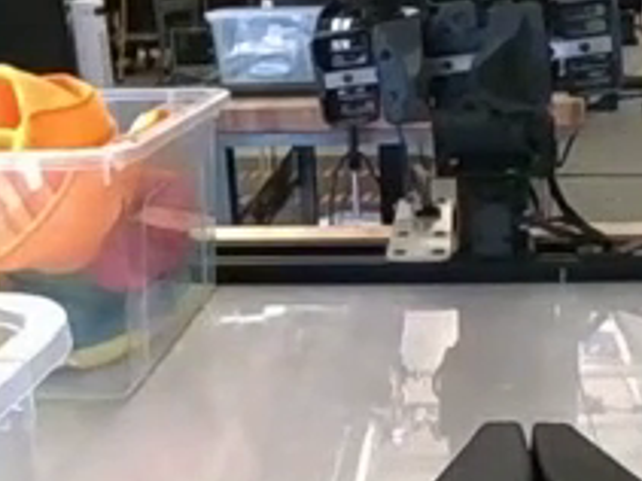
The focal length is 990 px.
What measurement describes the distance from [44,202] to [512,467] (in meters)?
0.509

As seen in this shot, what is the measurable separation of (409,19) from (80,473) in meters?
0.309

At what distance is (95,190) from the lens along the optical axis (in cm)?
56.3

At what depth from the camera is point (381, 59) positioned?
59.3 cm

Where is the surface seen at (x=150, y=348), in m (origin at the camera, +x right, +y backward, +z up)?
(-0.105, -0.636, -0.069)

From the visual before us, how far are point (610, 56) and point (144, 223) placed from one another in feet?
0.972

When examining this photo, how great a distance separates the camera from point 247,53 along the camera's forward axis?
2.179 metres

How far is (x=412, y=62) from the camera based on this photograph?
58.5cm

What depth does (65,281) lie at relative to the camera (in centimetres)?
60.3

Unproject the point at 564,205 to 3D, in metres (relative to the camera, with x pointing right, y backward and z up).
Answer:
(0.206, -0.818, 0.030)

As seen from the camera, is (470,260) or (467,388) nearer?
(467,388)

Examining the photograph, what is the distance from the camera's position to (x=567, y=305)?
706mm

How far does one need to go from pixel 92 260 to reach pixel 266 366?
12.5 cm

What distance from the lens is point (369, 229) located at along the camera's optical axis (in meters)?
0.894

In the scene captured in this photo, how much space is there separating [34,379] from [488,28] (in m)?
0.388

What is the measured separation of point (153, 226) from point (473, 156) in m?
0.251

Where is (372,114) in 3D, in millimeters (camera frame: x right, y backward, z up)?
(33, -608, 76)

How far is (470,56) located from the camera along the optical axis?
581 millimetres

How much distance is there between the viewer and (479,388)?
0.581 metres
